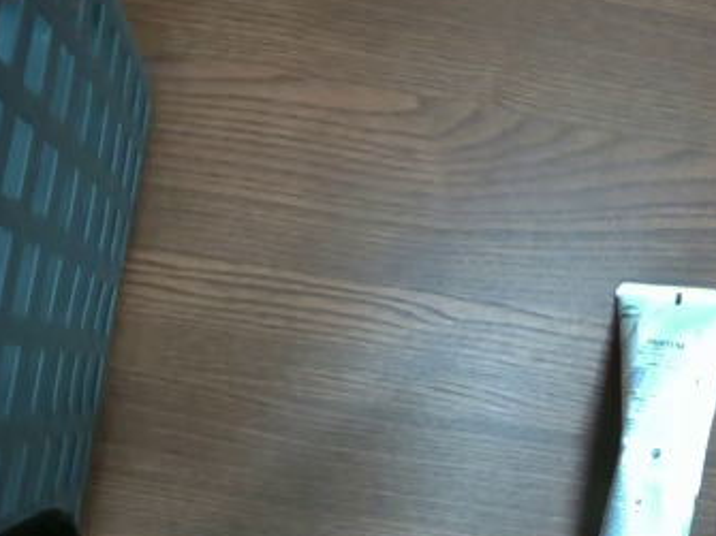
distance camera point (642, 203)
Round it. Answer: 43 centimeters
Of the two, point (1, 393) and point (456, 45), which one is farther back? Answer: point (456, 45)
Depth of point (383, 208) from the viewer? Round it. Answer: 43 centimeters
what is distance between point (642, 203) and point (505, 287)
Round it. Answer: 11 centimeters
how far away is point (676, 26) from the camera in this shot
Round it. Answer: 45 centimeters
